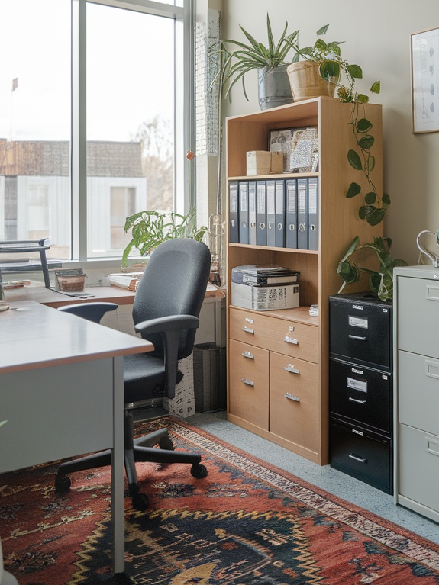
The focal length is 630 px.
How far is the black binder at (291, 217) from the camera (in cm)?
315.6
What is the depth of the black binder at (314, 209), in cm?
299.4
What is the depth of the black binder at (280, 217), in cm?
323.8
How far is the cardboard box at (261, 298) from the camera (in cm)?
337.7
